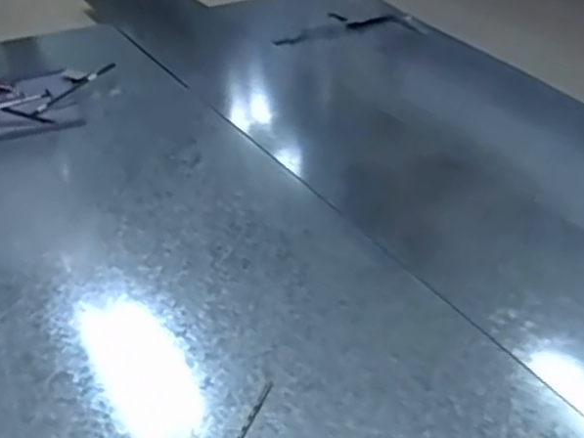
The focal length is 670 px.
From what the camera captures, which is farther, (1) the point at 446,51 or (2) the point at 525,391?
(1) the point at 446,51

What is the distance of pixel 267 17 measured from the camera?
2014mm

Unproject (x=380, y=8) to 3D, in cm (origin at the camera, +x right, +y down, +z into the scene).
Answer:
(25.7, -61.5, 196.6)

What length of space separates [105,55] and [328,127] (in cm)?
82.5

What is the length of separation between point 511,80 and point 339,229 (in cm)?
85.9

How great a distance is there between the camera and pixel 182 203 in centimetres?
117.1

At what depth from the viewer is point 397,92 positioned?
2041 mm

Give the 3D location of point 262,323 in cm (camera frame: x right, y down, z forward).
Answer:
(-4.1, 14.6, 93.6)

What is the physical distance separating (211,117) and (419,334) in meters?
0.681

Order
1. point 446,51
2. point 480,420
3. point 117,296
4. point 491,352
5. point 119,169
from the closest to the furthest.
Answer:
1. point 480,420
2. point 491,352
3. point 117,296
4. point 119,169
5. point 446,51

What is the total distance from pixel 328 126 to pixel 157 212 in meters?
1.207

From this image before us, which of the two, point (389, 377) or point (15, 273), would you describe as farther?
point (15, 273)

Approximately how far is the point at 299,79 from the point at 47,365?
145.6cm

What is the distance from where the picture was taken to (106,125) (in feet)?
4.562

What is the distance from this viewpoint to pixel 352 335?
2.991 ft

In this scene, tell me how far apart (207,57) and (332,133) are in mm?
486

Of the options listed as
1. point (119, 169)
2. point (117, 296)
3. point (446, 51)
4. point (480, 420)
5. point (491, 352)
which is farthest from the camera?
point (446, 51)

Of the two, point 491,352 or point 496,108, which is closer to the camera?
point 491,352

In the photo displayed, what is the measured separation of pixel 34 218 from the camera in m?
1.147

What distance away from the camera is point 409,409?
81.9 centimetres

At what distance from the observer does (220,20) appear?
2.083 metres

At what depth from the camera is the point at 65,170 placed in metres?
1.249

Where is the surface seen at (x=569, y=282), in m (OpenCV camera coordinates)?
(0.406, 0.092, 0.991)
